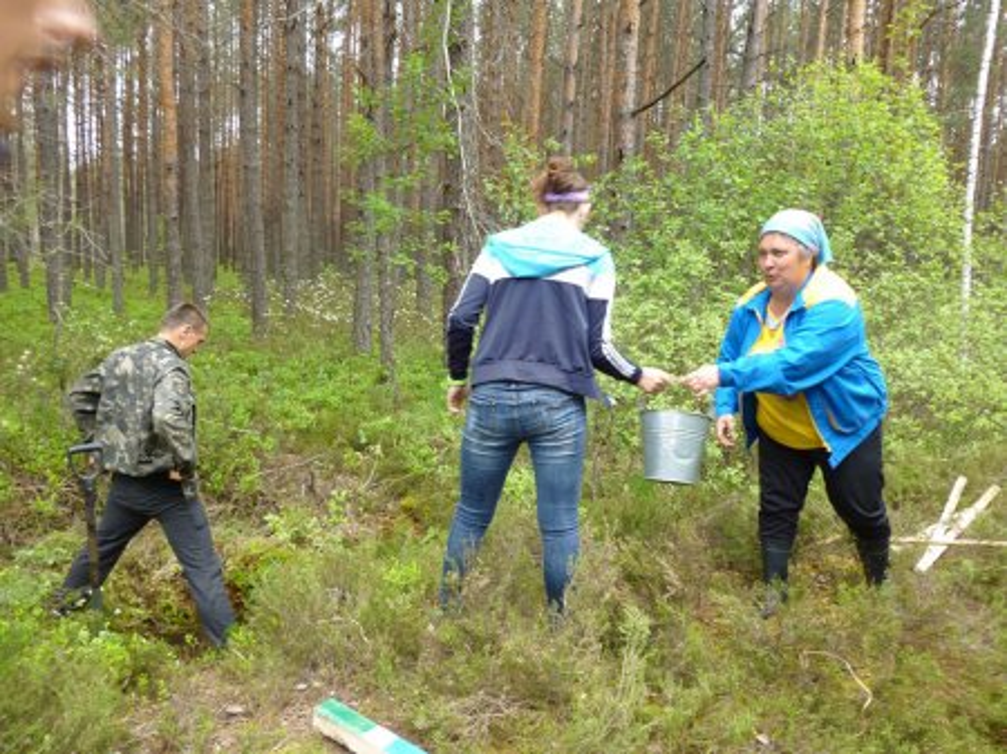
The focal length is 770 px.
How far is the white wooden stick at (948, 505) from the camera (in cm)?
489.1
